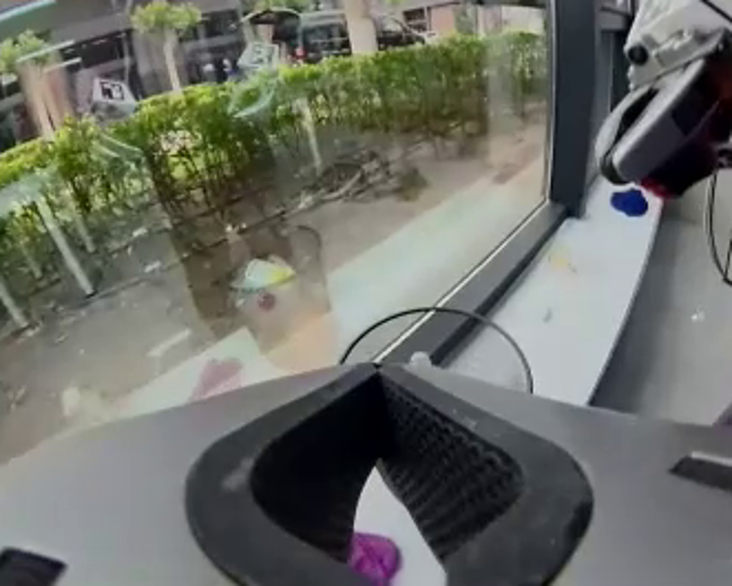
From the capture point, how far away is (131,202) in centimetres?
38.6

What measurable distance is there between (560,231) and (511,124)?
0.342 metres

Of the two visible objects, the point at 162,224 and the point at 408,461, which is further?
the point at 162,224

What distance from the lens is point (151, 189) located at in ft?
1.294

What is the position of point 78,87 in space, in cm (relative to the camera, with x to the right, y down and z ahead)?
(-35.0, -22.2, 27.3)

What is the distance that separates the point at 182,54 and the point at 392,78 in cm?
35.5

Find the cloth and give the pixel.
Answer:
(372, 556)

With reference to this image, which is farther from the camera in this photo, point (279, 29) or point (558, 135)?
point (558, 135)

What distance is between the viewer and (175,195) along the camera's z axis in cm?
41.9

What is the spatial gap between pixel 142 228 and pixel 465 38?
0.700m

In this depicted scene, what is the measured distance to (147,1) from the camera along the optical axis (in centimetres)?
26.0

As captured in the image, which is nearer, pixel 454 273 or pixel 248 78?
pixel 248 78

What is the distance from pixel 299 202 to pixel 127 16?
0.371m

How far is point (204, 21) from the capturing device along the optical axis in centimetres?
31.2

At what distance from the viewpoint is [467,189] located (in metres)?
0.754

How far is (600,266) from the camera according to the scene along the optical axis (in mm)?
742

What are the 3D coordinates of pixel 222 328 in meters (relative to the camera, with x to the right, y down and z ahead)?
(-0.246, 0.068, 0.564)

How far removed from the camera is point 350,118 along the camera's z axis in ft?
1.669
